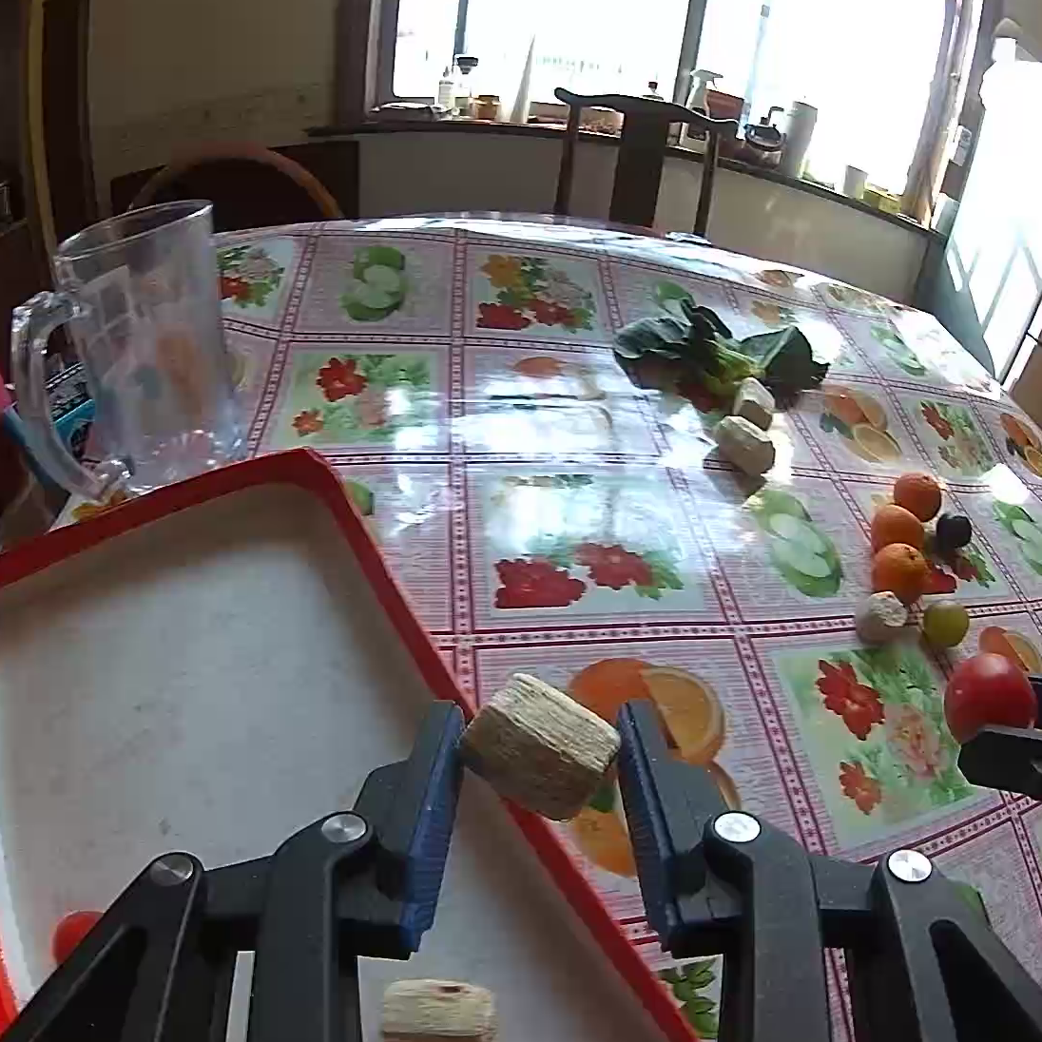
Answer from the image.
### Could a parallel gripper set to 40 millimeters close around the beige sugarcane chunk? True or false?
True

### Roughly how far is the red tray near (202, 688) from the beige sugarcane chunk near (541, 747) in the actual scene? Reply in plain English.
In the real scene, the red tray and the beige sugarcane chunk are separated by 167 millimeters, point to point.

### I need to know which is nearer the camera, the beige sugarcane chunk or the red tray. Reply in plain English.
Of the beige sugarcane chunk and the red tray, nearest the camera position is the beige sugarcane chunk.

